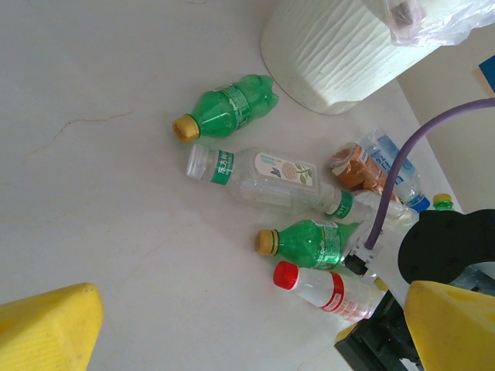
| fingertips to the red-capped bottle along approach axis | 197 mm |
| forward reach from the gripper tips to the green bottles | 225 mm |
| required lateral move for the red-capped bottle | Right |
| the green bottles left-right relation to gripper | Right |
